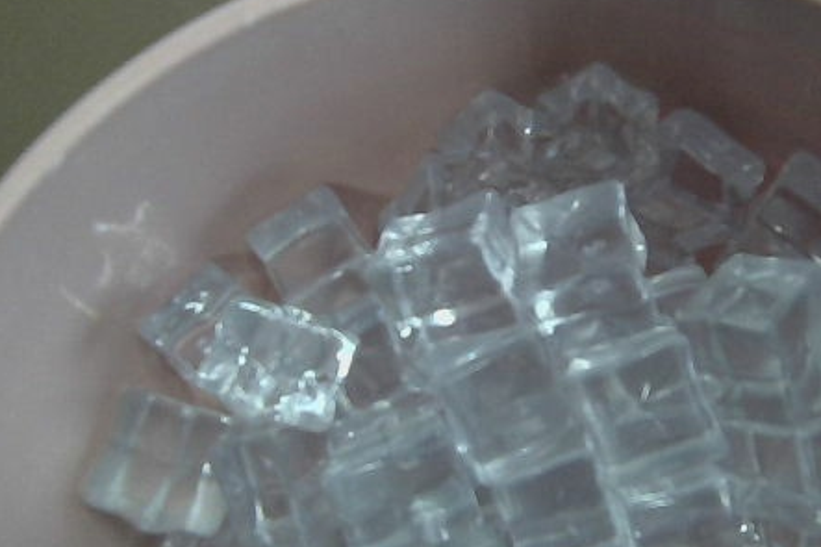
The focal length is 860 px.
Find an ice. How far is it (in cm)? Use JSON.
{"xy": [152, 473], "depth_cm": 16.7}
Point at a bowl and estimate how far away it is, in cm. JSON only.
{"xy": [325, 76], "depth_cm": 13.5}
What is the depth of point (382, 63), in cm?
13.8
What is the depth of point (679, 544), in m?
0.160
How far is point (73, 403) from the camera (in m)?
0.158
